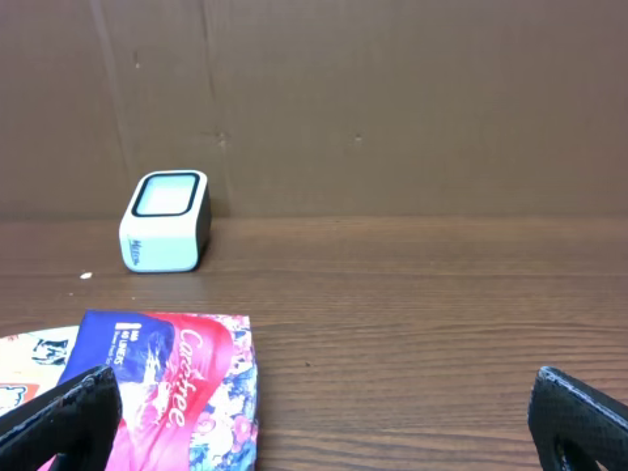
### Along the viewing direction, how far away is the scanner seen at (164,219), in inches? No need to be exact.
20 inches

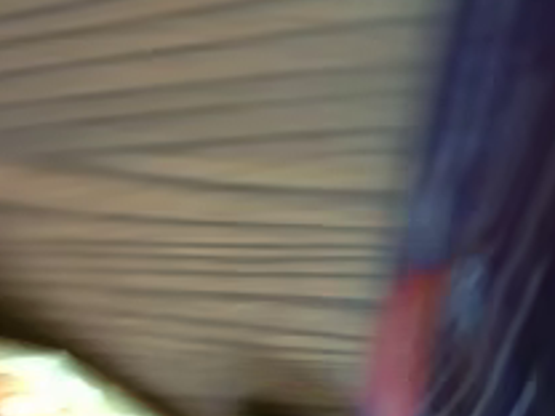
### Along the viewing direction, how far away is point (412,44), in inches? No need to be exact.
7 inches

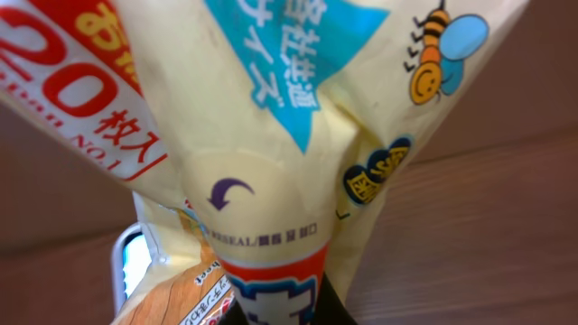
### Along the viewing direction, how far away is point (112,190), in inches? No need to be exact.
13 inches

